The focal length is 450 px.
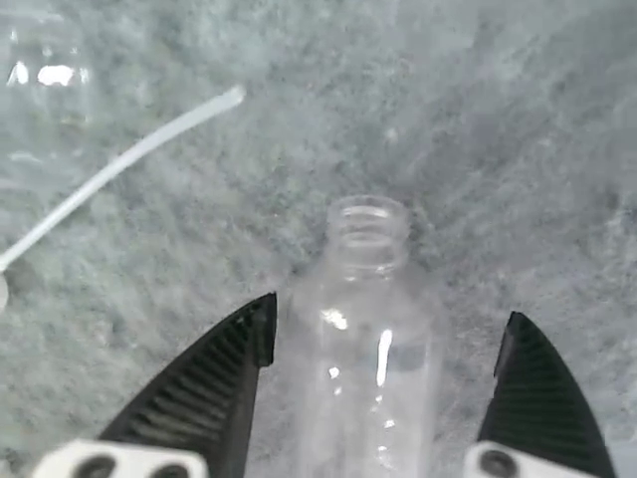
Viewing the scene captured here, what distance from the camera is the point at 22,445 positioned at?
178mm

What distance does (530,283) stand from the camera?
0.482ft

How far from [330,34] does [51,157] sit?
0.289ft

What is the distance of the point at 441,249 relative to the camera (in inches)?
5.64

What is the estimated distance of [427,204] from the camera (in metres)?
0.138

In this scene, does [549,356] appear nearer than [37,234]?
Yes

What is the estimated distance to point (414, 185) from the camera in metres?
0.136

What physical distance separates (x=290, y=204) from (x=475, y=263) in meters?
0.062

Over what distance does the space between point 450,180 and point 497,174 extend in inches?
0.54

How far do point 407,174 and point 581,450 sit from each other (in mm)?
82

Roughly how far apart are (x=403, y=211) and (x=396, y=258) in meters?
0.016

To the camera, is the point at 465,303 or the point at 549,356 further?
the point at 465,303

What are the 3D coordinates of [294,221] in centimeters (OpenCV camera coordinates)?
(-1.1, -0.6, 13.9)

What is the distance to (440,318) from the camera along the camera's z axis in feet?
0.500

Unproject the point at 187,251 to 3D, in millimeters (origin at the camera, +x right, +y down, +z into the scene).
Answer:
(-45, 4, 142)

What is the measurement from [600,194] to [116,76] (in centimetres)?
14.2

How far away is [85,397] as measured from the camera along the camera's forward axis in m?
0.167

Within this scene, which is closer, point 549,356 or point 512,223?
point 549,356

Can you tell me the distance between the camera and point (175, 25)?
0.393ft

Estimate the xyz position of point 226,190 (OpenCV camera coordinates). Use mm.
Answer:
(-31, -15, 135)

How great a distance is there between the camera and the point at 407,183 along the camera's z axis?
0.444ft
